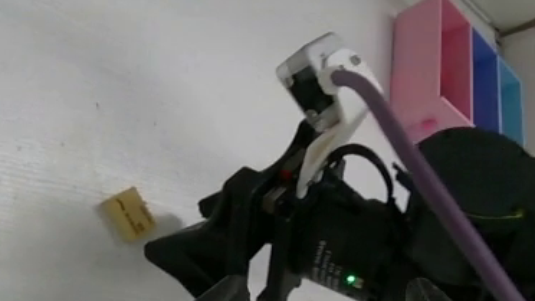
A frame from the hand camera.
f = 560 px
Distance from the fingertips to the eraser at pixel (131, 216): 26.3 cm.
